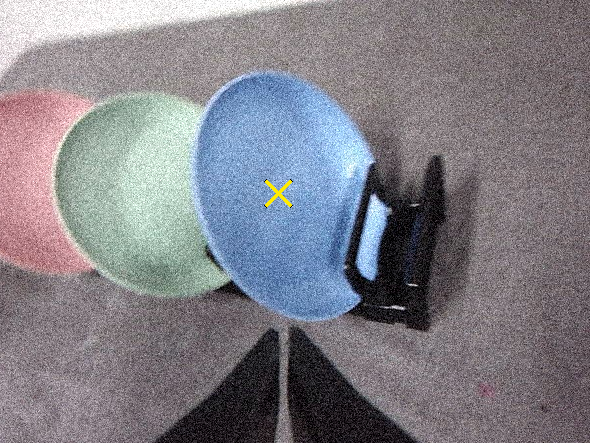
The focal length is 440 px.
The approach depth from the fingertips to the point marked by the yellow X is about 25 cm.
